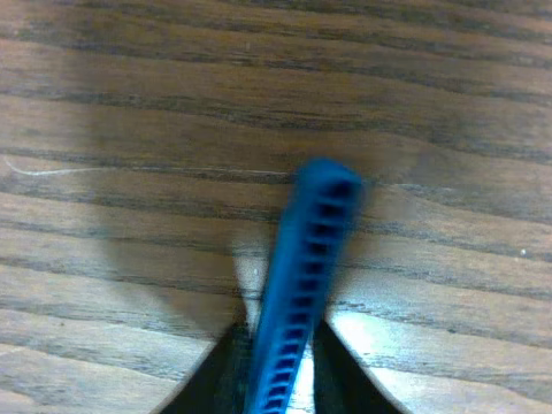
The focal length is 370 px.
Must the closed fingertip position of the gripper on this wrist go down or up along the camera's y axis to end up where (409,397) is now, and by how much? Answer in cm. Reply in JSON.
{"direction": "down", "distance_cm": 2.0}

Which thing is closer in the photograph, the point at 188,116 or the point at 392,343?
the point at 188,116

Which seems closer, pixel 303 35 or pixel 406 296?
pixel 303 35

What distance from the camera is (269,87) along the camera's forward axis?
0.07 m

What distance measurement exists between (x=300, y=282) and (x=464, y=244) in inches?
1.55

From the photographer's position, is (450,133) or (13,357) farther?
(13,357)

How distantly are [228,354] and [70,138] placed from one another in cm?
5.6

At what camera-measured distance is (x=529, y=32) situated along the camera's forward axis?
0.233 ft

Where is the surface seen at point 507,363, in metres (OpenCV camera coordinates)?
(0.063, 0.043, 0.101)

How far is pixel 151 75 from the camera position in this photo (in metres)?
0.07

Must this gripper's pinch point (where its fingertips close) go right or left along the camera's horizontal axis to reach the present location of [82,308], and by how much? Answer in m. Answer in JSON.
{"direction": "left", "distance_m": 0.047}

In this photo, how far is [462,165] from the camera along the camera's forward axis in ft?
0.26

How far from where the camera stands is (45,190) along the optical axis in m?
0.08

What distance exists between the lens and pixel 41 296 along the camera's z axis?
9.1 cm

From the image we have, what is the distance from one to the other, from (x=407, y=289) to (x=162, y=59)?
76 millimetres

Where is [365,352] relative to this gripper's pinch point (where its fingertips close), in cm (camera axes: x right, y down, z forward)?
(2.6, 0.5, 0.4)

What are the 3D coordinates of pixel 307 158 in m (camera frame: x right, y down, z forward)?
(0.007, -0.010, 0.079)

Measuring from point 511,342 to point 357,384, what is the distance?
0.06m

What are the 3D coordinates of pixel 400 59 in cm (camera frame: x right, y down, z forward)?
(2.4, -2.9, 7.2)

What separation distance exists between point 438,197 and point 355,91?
3.0 centimetres

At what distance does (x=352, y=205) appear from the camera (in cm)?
8.2

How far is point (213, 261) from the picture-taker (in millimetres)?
88

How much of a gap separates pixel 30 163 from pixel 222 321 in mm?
57

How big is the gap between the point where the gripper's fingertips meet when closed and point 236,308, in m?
0.01

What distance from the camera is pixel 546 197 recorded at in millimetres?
83
